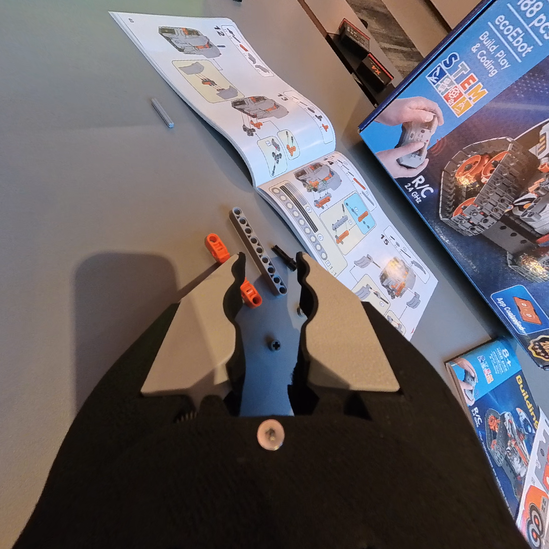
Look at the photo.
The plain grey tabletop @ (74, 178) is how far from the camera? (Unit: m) 0.132
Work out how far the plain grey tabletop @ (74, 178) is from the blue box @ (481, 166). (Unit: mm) 317
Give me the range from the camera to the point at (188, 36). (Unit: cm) 21.3
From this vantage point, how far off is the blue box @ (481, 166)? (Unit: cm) 21.1
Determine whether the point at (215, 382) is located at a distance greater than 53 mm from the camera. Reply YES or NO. YES
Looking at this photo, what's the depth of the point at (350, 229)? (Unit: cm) 21.5
